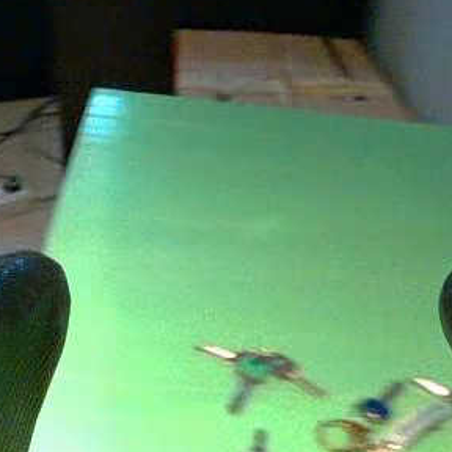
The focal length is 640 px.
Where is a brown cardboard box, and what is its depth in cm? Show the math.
Location: (319, 74)
Edge pixels: (178, 60), (383, 80)
Size in the image = sqrt((383 - 178)^2 + (80 - 60)^2) = 206 px
Real size ≈ 29.8 cm
Depth = focal length * real size / size in the image = 640 * 29.8 / 206 = 92.6 cm
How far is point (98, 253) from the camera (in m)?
0.507
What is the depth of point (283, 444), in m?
0.389
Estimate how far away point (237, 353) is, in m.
0.441
